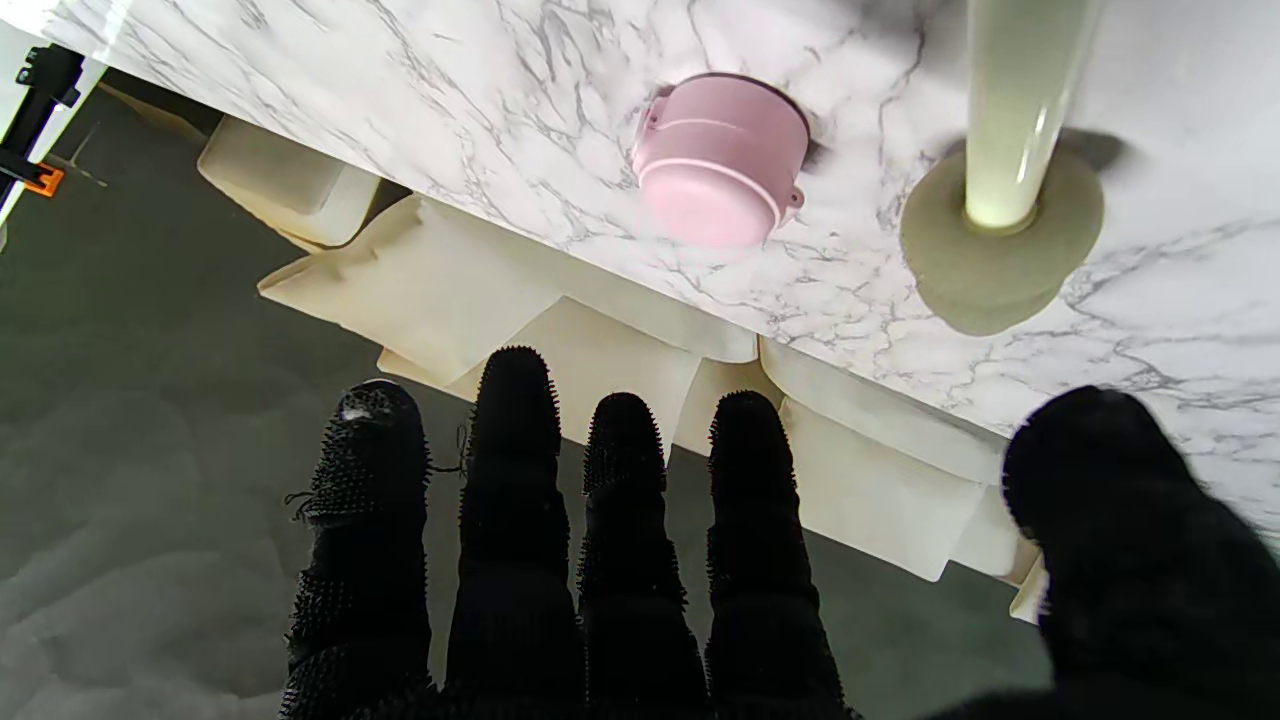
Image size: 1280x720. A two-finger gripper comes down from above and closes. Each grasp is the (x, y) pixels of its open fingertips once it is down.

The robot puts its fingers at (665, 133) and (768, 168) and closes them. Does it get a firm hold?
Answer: No

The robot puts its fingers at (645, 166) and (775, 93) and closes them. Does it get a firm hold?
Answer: Yes

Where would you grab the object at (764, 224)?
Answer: [[616, 115], [818, 186]]

